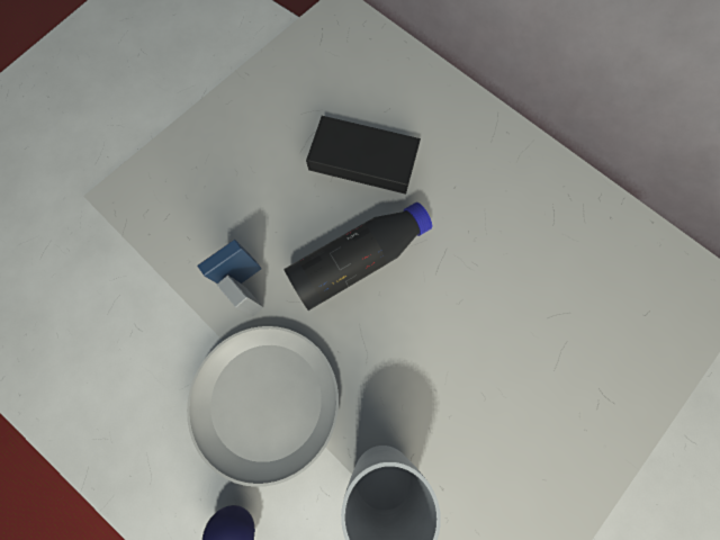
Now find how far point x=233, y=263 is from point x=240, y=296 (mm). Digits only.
30
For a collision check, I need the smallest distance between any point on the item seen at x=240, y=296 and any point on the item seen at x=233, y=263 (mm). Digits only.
6
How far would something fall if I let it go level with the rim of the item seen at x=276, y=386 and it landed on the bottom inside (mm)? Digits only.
11
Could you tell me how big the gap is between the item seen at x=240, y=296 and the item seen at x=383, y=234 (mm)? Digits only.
36
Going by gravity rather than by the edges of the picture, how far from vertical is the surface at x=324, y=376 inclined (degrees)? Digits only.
54
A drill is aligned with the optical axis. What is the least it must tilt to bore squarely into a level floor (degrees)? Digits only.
15
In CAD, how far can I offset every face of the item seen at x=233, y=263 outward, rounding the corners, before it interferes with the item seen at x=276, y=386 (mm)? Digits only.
43
